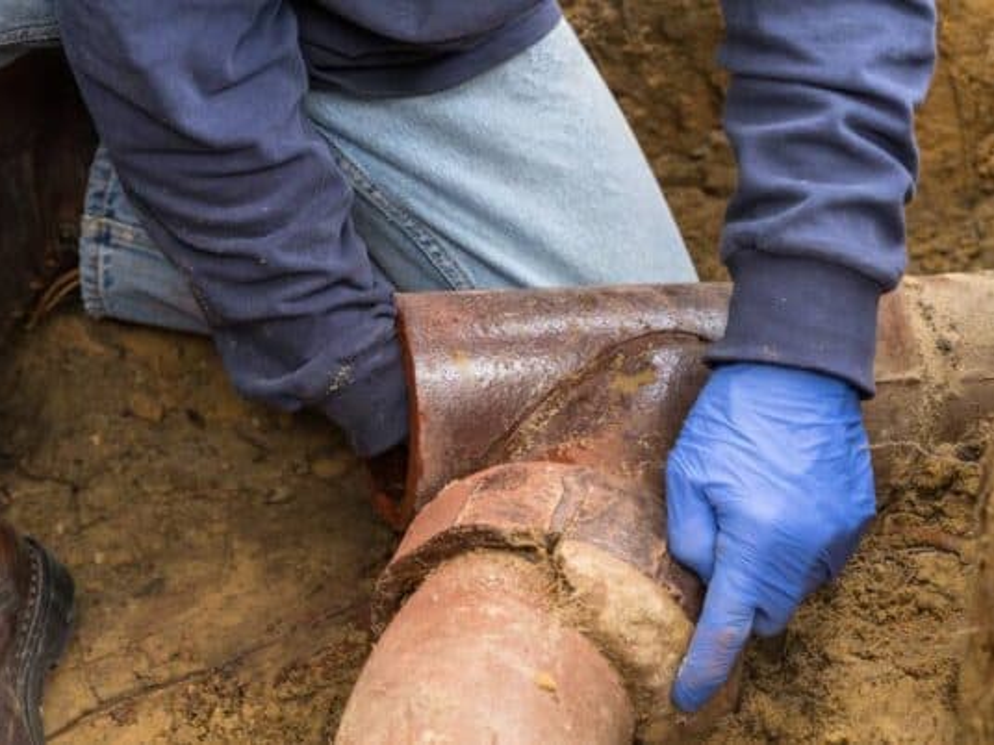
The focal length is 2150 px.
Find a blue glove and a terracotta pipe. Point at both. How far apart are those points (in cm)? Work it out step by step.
Blue glove: at (761, 505), depth ~ 106.8 cm
Terracotta pipe: at (609, 327), depth ~ 115.2 cm
Difference in the image plane ~ 11.2 cm
Depth difference = 115.2 - 106.8 = 8.4 cm
Straight-line distance = sqrt(difference in the image plane**2 + depth difference**2) = sqrt(11.2**2 + 8.4**2) = 14.0 cm
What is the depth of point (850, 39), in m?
1.105
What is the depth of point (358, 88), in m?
1.273
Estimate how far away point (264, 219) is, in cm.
117.9
